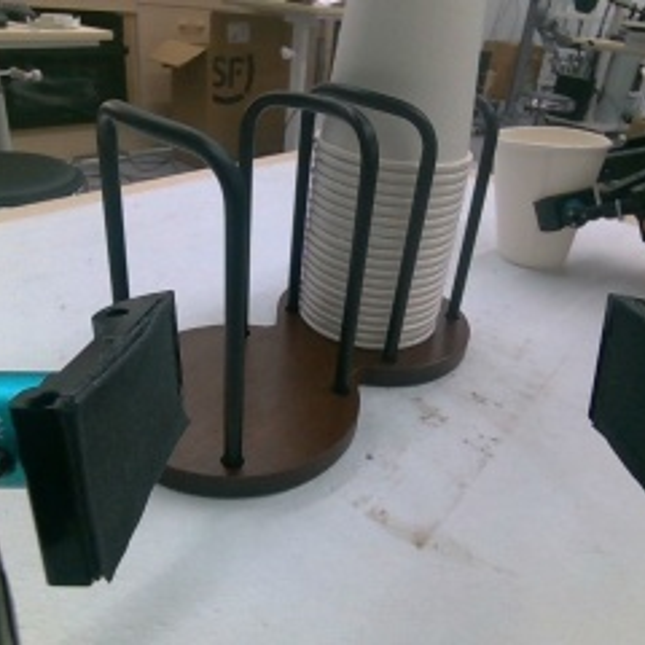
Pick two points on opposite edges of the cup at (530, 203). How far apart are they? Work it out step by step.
True size ≈ 10.7 cm
Edges: (509, 258), (560, 128)
Apparent size = √((560 − 509)² + (258 − 128)²) = 140 px
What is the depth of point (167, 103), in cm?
287.6
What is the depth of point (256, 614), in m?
0.173
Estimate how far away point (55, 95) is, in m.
2.503
